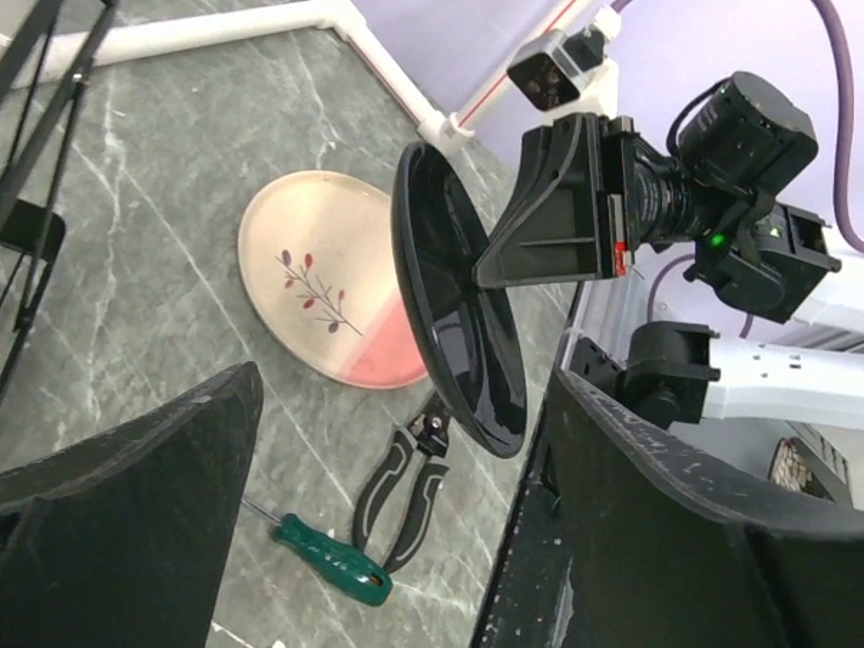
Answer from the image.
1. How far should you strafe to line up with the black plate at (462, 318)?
right by 0.022 m
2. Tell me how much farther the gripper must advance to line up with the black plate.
0.115 m
